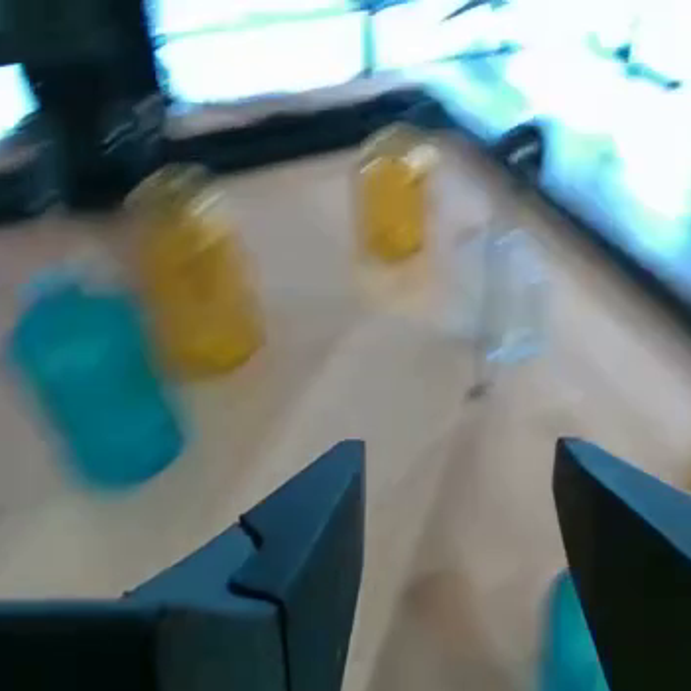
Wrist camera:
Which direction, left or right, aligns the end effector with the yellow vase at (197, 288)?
left
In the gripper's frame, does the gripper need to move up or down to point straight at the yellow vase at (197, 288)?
down
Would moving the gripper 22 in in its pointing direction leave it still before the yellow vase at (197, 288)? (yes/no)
no
